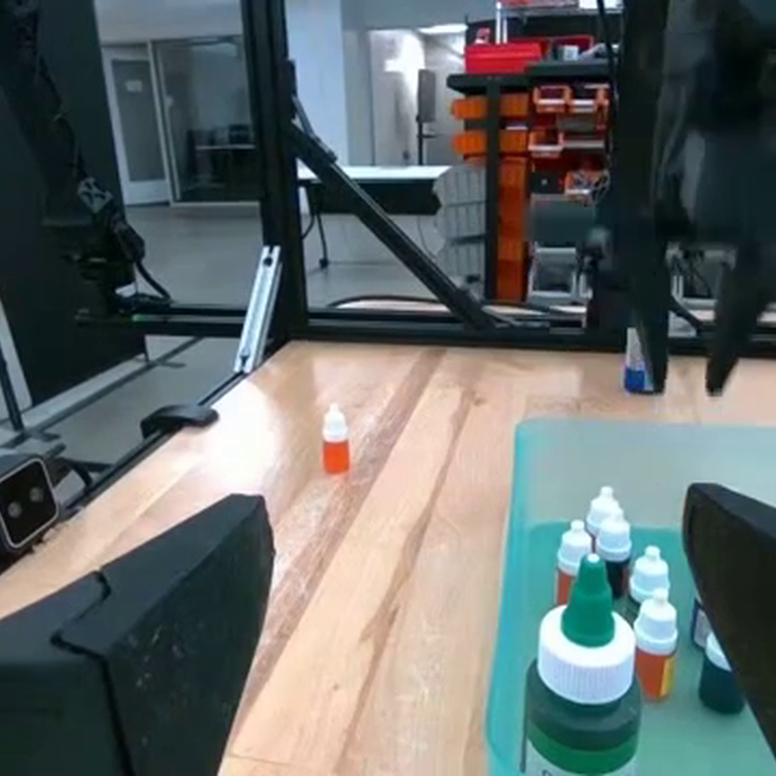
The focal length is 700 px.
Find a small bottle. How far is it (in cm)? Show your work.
Pixel: (658, 634)
Endpoints: (655, 591), (655, 699)
Size in the image = 699 - 591 = 108 px
True size ~ 4.6 cm
Distance from the camera = focal length * true size / size in the image = 700 * 4.6 / 108 = 29.8 cm
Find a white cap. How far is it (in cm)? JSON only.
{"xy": [649, 570], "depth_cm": 31.7}
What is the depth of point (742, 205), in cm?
28.9
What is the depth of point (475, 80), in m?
2.24
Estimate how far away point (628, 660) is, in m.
0.20
